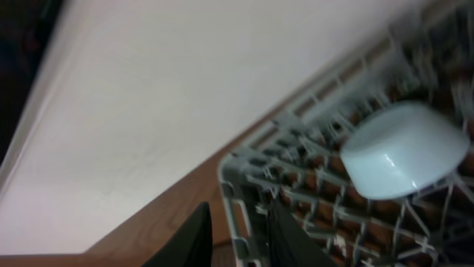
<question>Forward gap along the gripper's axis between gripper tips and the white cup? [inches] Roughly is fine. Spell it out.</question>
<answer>six inches</answer>
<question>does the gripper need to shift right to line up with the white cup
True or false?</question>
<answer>true</answer>
